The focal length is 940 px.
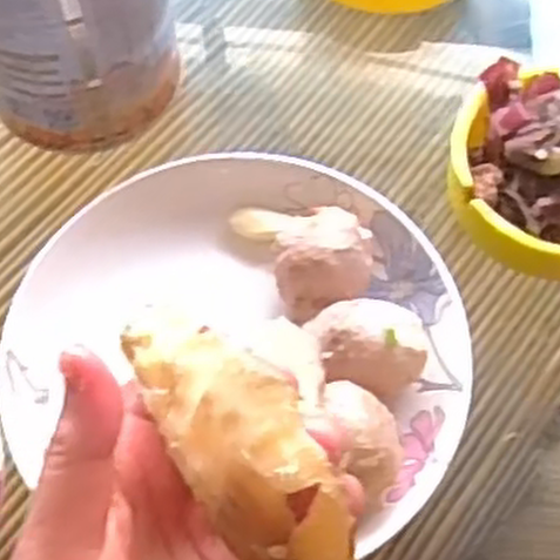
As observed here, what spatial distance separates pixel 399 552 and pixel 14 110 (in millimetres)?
278

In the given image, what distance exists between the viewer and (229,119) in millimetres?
559

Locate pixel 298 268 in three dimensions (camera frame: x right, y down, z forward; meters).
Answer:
(0.008, -0.005, 0.385)

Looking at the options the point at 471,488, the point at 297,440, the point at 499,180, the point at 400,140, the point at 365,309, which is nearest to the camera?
the point at 297,440

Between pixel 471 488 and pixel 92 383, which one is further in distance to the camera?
pixel 471 488

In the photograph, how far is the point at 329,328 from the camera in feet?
1.22

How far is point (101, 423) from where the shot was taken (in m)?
0.24

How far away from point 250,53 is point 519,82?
204 millimetres

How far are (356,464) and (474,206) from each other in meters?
0.14

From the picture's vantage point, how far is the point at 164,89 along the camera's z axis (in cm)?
45.8

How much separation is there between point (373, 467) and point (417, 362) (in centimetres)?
4.9

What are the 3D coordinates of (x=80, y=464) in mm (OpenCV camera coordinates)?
(-51, 47, 240)

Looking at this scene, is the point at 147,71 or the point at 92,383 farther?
the point at 147,71

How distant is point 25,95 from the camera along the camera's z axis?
0.43m

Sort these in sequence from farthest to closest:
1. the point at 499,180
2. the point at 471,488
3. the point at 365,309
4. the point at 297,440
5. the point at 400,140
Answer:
the point at 400,140 > the point at 471,488 > the point at 499,180 > the point at 365,309 > the point at 297,440

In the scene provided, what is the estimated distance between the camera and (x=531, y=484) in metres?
0.47

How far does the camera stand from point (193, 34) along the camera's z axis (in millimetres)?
585

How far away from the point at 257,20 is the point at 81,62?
0.723ft

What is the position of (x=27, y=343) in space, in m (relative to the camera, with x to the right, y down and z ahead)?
(-0.104, 0.026, 0.382)

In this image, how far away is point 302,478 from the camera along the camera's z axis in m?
0.23

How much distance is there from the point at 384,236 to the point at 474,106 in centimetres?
7.8

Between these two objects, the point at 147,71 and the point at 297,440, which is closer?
the point at 297,440

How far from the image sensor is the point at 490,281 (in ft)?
1.69
